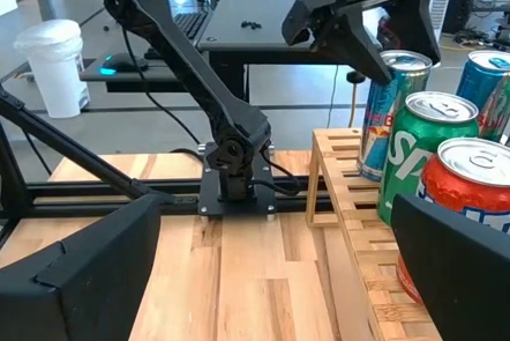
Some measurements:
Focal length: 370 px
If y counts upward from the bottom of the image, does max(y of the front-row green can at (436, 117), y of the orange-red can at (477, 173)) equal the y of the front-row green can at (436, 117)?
yes

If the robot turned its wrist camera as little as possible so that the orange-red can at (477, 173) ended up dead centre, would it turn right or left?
right

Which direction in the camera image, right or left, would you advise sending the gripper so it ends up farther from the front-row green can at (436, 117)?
left

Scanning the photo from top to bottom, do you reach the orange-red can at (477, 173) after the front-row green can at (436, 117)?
yes

